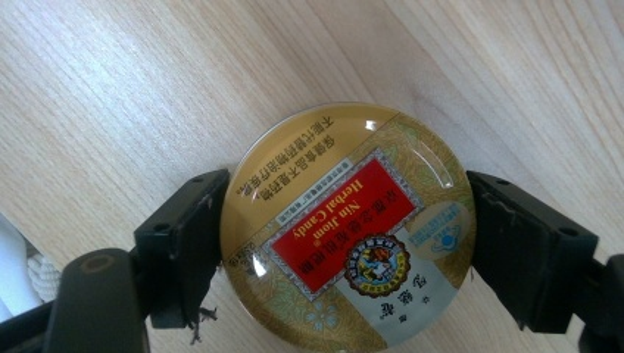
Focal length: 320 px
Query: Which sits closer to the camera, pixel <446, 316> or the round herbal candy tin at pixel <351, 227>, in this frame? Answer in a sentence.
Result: In the comparison between pixel <446, 316> and the round herbal candy tin at pixel <351, 227>, the closer to the camera is the round herbal candy tin at pixel <351, 227>.
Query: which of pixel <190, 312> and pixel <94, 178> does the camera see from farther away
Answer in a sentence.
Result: Looking at pixel <190, 312> and pixel <94, 178>, the one further back is pixel <94, 178>.
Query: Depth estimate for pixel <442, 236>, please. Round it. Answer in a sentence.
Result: Along the camera's viewing axis, pixel <442, 236> is 3 in out.
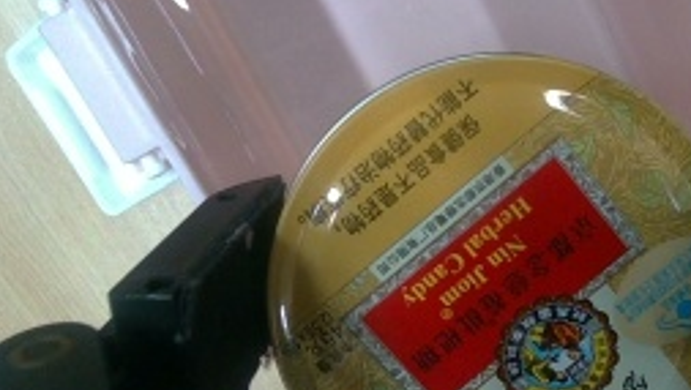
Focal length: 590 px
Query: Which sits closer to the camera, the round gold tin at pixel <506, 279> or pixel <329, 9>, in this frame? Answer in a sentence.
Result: In the comparison between the round gold tin at pixel <506, 279> and pixel <329, 9>, the closer to the camera is the round gold tin at pixel <506, 279>.
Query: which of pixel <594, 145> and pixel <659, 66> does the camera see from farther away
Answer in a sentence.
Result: Looking at pixel <594, 145> and pixel <659, 66>, the one further back is pixel <659, 66>.
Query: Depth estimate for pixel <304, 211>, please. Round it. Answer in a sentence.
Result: Along the camera's viewing axis, pixel <304, 211> is 3 in out.
